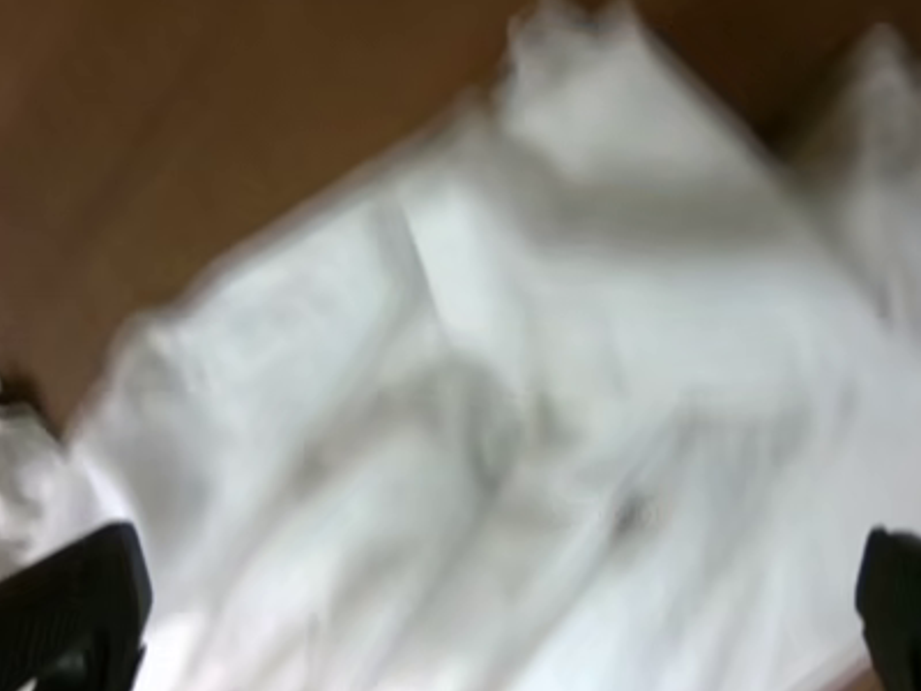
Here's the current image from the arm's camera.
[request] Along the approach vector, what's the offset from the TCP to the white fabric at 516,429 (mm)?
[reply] 108 mm.
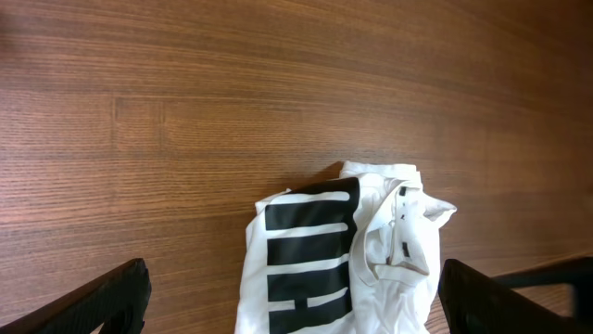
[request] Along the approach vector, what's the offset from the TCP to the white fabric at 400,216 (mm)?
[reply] 153 mm.
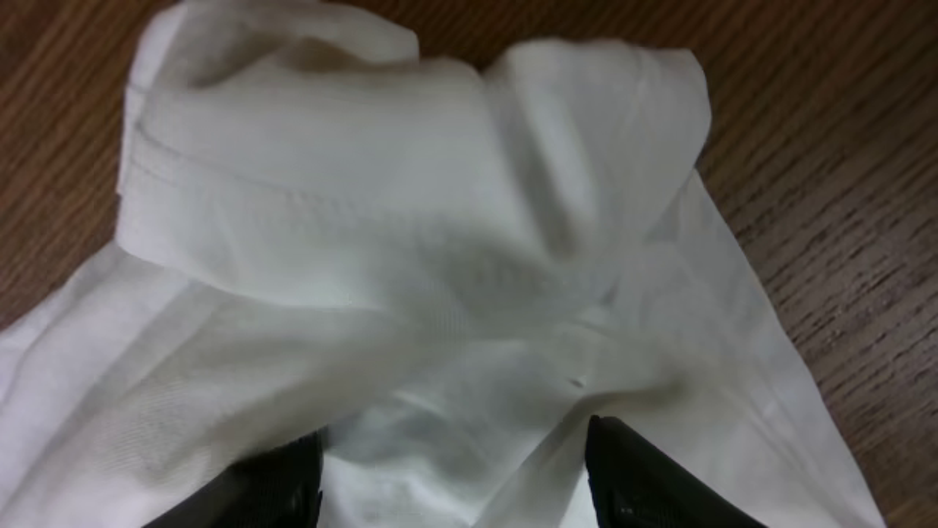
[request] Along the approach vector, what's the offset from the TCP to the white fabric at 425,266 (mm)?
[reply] 13 mm.
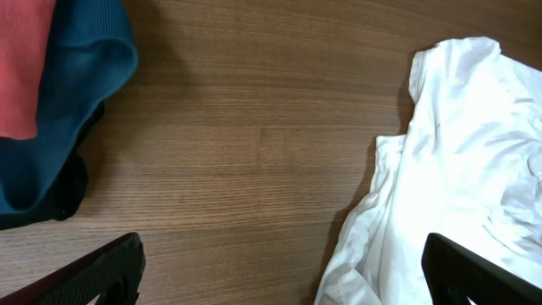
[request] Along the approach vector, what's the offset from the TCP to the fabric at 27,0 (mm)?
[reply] 100 mm.
